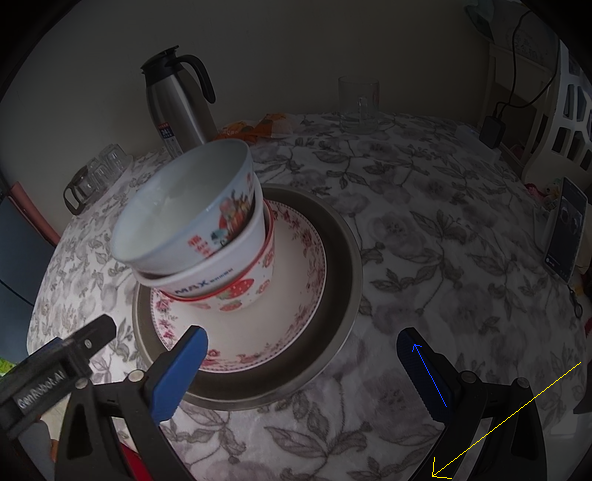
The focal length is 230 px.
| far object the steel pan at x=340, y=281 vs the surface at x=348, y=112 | surface at x=348, y=112 |
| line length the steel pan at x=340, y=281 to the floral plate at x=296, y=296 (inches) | 1.7 |
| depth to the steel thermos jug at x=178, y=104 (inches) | 12.9 |
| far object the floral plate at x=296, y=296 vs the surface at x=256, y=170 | surface at x=256, y=170 |
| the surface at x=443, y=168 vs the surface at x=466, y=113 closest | surface at x=443, y=168 |
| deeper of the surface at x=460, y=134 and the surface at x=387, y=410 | surface at x=460, y=134 |
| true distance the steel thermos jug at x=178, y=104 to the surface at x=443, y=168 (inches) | 20.5 |
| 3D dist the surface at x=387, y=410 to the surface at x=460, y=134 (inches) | 21.5 |
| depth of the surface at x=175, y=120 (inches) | 13.7 |
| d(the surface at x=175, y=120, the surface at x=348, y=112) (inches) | 13.9 |
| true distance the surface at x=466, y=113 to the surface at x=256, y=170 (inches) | 24.9 |
